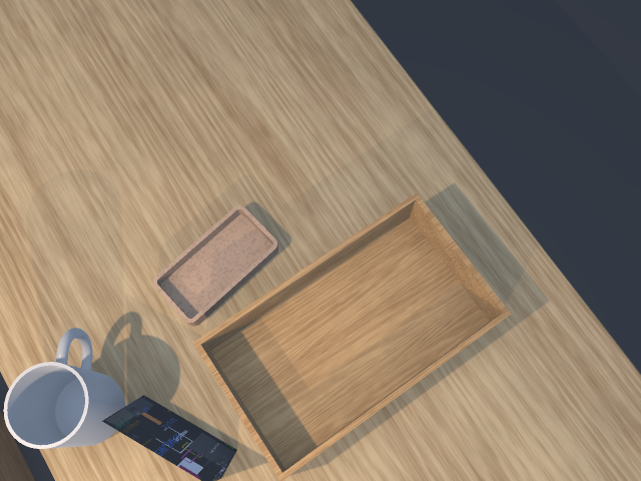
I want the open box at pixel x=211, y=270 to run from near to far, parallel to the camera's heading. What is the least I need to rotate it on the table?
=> 47 degrees
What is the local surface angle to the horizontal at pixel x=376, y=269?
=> 0 degrees
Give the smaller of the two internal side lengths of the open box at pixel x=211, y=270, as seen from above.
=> 0.06 meters
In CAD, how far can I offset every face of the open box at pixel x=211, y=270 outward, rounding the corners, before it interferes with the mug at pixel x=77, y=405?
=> 0.08 meters
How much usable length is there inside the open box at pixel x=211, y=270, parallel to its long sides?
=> 0.12 meters
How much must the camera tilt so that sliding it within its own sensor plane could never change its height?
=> 16 degrees
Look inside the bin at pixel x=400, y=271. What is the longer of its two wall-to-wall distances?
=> 0.26 meters
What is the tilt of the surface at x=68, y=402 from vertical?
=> 90 degrees
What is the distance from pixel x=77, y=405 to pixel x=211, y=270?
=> 0.19 meters
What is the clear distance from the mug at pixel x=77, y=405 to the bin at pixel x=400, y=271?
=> 0.09 meters
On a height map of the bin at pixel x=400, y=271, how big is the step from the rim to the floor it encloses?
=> 0.05 meters
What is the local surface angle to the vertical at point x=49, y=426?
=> 0 degrees
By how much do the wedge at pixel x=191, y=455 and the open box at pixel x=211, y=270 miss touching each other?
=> 0.08 meters
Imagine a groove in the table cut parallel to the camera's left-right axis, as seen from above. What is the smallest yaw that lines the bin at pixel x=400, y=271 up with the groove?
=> 35 degrees
